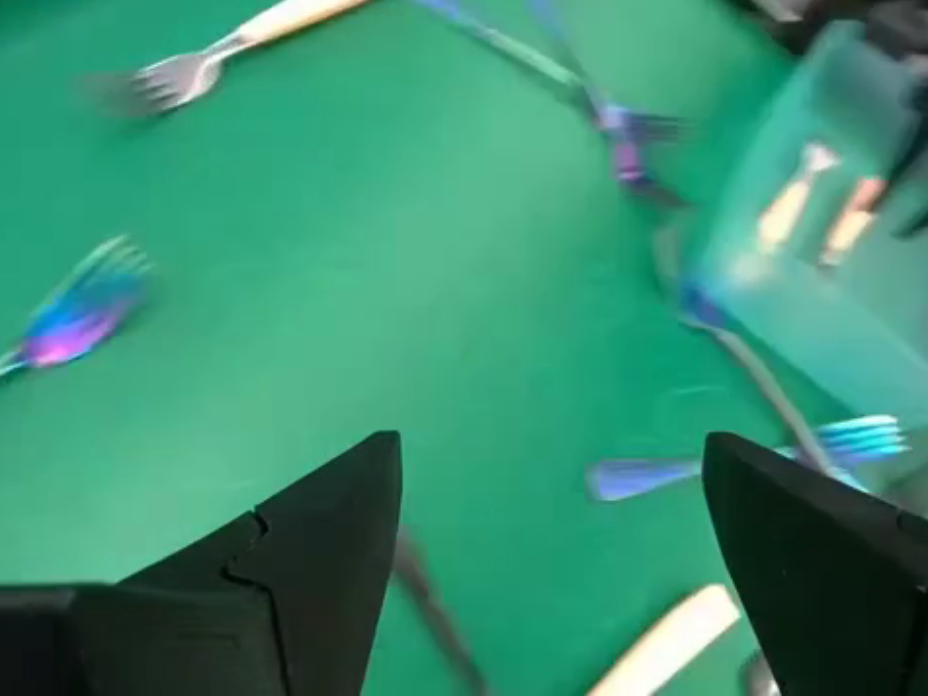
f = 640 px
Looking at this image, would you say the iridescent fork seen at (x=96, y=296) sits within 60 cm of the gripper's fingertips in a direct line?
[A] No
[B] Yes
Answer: [B] Yes
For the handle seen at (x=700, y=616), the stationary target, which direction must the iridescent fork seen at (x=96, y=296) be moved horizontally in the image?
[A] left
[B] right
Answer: [B] right
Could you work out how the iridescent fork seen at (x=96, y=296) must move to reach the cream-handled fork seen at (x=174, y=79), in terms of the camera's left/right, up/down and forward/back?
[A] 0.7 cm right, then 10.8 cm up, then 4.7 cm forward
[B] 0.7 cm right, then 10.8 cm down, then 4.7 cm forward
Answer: [A] 0.7 cm right, then 10.8 cm up, then 4.7 cm forward
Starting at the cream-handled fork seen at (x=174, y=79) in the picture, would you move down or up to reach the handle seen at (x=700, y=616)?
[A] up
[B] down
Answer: [B] down
